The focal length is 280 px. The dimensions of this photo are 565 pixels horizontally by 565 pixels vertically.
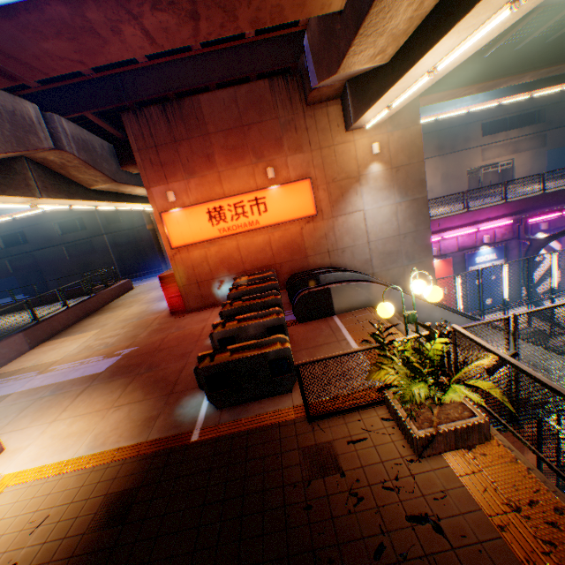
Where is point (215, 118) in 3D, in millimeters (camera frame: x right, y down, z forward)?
(-2761, -6784, 11703)

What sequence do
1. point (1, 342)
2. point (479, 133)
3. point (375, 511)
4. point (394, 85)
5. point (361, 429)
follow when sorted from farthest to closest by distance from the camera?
point (479, 133)
point (1, 342)
point (394, 85)
point (361, 429)
point (375, 511)

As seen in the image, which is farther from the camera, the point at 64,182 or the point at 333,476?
the point at 64,182

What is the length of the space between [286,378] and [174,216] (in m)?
9.37

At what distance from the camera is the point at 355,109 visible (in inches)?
413

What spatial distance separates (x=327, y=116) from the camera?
470 inches

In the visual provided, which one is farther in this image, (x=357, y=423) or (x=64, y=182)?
(x=64, y=182)

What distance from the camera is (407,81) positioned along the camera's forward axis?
7.52m

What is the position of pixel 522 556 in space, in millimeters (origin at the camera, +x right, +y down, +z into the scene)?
(2360, 2699, 2781)

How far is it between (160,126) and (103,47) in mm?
6275

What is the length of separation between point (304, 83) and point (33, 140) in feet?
32.3

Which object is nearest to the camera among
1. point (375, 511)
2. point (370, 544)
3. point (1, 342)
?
point (370, 544)

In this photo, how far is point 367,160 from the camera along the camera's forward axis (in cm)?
1247

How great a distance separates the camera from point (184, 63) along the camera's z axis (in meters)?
11.2

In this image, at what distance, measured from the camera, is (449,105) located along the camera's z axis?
20391 mm

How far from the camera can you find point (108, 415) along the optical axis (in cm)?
677

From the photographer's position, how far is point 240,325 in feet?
24.6

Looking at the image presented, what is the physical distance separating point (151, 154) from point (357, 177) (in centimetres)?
895

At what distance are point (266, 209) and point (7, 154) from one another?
8.56 meters

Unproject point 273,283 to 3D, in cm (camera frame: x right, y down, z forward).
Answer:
(-36, 5, 1104)

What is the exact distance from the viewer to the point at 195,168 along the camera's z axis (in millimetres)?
12117

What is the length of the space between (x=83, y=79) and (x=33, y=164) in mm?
4213

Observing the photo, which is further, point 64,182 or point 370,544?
point 64,182
